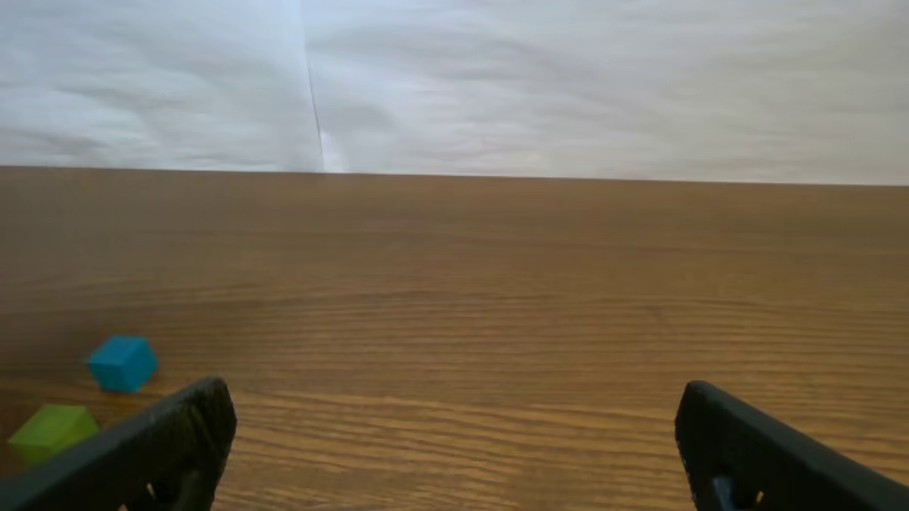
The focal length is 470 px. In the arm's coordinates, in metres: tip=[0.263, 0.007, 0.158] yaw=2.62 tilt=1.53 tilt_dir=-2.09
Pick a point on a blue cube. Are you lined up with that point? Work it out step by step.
Blue cube: pixel (122, 361)
Where the gripper would land if it went straight down: below the picture
Offset right in the picture ≈ -0.228 m
Offset up in the picture ≈ 0.158 m
Picture right, in the arm's axes = (cos(yaw), sin(yaw)) = (cos(2.62), sin(2.62)) = (-0.867, 0.498)
Picture up, in the arm's axes = (-sin(yaw), cos(yaw)) = (-0.498, -0.867)
Move = offset right × picture right + offset up × picture up = -0.228 × (-0.867, 0.498) + 0.158 × (-0.498, -0.867) = (0.119, -0.251) m
Target = tip + move = (0.263, 0.007) + (0.119, -0.251) = (0.382, -0.244) m
Length of the move = √(0.119² + (-0.251)²) = 0.278 m
Lined up (within 0.02 m)? 0.278 ≥ 0.02, so no
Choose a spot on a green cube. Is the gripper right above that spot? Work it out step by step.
Green cube: pixel (56, 429)
Where the gripper would land if it went straight down: below the picture
Offset right in the picture ≈ -0.229 m
Offset up in the picture ≈ 0.102 m
Picture right, in the arm's axes = (cos(yaw), sin(yaw)) = (cos(2.62), sin(2.62)) = (-0.867, 0.498)
Picture up, in the arm's axes = (-sin(yaw), cos(yaw)) = (-0.498, -0.867)
Move = offset right × picture right + offset up × picture up = -0.229 × (-0.867, 0.498) + 0.102 × (-0.498, -0.867) = (0.148, -0.202) m
Target = tip + move = (0.263, 0.007) + (0.148, -0.202) = (0.411, -0.195) m
Length of the move = √(0.148² + (-0.202)²) = 0.250 m
Lined up (within 0.02 m)? 0.250 ≥ 0.02, so no
